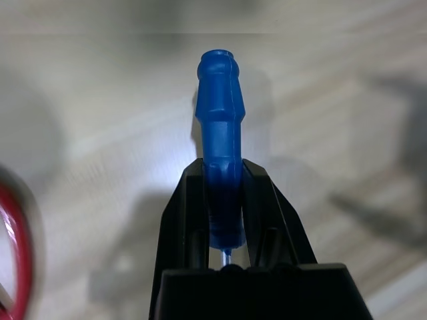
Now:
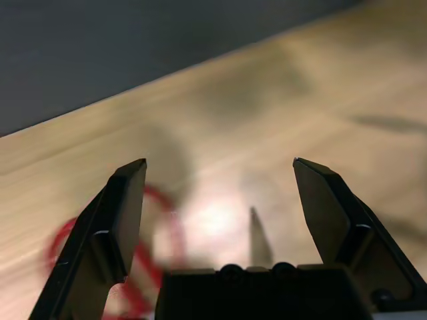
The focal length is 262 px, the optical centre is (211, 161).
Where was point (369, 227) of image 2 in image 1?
on the gripper
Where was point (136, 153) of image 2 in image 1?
out of view
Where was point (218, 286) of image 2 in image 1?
on the gripper
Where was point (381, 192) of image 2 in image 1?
[316, 149]
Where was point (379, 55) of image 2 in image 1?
out of view
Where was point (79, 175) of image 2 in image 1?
out of view
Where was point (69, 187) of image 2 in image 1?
out of view
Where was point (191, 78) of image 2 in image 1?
out of view
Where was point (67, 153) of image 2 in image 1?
out of view
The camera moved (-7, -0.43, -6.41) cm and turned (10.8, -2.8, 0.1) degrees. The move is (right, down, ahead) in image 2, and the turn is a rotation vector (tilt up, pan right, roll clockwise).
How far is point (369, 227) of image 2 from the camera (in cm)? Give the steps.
Same point in image 1: it moves with the camera, so can't triangulate
Depth ≈ 7.8 cm
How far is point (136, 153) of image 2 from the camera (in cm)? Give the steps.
Same point in image 1: out of view, so can't triangulate
Depth ≈ 20.6 cm
